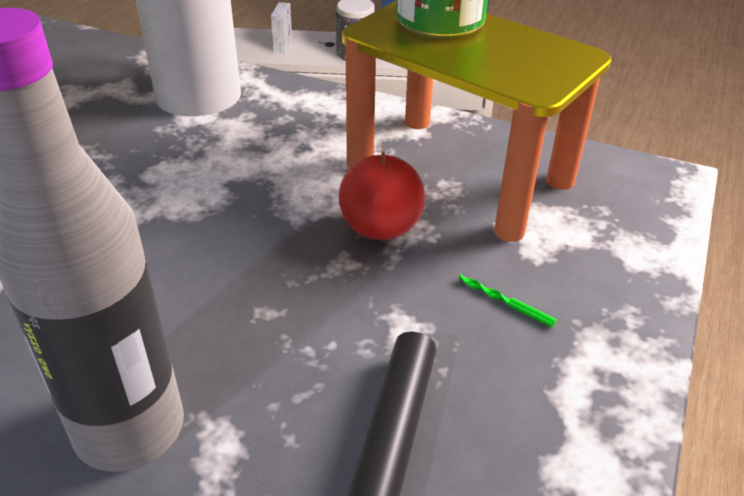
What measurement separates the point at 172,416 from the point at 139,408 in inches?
1.21

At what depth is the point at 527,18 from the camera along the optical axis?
2996 mm

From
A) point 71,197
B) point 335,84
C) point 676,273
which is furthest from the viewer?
point 335,84

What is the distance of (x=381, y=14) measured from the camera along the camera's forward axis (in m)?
0.555

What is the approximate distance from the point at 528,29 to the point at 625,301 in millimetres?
209

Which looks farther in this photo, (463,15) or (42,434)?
(463,15)

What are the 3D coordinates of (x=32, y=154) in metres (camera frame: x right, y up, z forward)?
(-0.126, 0.035, 0.274)

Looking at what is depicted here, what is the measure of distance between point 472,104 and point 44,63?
148.9 cm

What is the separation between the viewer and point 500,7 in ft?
10.083

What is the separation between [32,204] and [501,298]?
0.969 ft

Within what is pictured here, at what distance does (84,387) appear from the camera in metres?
0.339

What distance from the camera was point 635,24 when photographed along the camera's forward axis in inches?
116.83

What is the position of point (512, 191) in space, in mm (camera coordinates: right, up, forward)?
(95, 39, 502)

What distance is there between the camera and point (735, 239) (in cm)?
196.1

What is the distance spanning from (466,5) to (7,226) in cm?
34.1

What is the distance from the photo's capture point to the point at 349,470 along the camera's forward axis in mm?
388

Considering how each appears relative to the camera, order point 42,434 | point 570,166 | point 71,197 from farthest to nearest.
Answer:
point 570,166 > point 42,434 > point 71,197

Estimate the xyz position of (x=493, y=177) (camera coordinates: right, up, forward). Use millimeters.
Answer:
(97, 56, 589)

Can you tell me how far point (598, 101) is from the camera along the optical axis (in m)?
2.498

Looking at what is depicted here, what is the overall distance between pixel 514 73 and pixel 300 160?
19.6 cm

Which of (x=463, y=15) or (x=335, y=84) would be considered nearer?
(x=463, y=15)

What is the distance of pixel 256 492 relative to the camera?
0.378 meters
